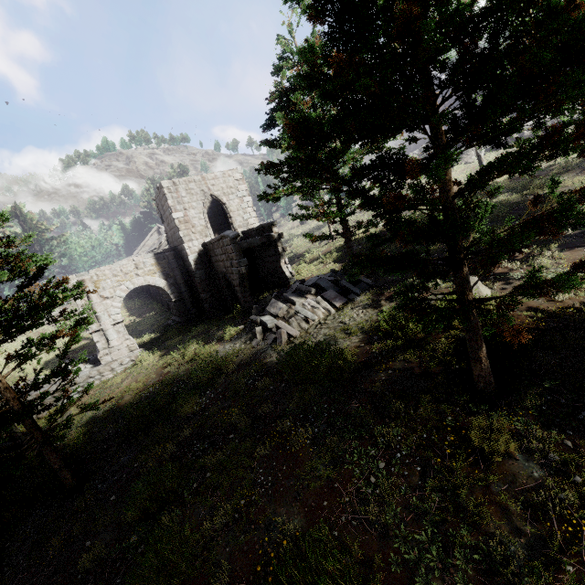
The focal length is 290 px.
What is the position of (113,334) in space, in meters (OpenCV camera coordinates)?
(-12.11, 2.82, 19.83)

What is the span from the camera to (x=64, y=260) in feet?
163

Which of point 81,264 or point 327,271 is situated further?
point 81,264

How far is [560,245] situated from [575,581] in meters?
11.4

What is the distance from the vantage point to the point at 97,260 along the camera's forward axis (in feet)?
185

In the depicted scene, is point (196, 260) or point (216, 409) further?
point (196, 260)

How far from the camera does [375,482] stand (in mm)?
5191

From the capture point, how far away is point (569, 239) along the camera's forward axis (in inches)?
439

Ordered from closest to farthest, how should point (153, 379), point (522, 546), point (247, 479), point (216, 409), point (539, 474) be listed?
point (522, 546) → point (539, 474) → point (247, 479) → point (216, 409) → point (153, 379)

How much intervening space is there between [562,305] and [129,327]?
30932mm

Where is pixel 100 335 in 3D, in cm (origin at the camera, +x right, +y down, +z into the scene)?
(-1290, 291, 1961)

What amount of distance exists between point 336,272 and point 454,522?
1345cm

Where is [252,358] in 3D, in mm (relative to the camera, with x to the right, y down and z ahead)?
(-1604, 2673, 11797)

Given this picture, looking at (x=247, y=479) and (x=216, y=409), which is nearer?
(x=247, y=479)

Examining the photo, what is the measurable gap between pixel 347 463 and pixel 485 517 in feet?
7.45

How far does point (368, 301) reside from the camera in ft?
39.6

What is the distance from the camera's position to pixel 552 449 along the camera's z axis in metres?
4.63

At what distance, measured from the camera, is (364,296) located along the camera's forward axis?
41.4 ft

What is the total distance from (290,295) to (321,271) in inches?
195

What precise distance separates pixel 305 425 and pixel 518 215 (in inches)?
622

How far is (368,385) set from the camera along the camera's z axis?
7469 millimetres

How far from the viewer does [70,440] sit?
12.8 meters

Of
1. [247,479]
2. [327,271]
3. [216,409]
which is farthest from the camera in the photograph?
[327,271]
